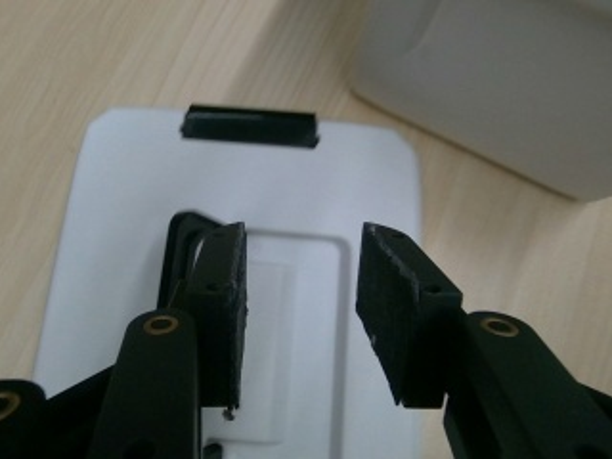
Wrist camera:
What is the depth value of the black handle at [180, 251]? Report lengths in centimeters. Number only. 18.1
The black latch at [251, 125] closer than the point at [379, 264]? nope
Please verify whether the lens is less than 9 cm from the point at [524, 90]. nope
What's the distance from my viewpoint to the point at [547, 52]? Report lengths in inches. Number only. 6.3
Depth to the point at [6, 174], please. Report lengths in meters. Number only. 0.223
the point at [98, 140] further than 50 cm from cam nope
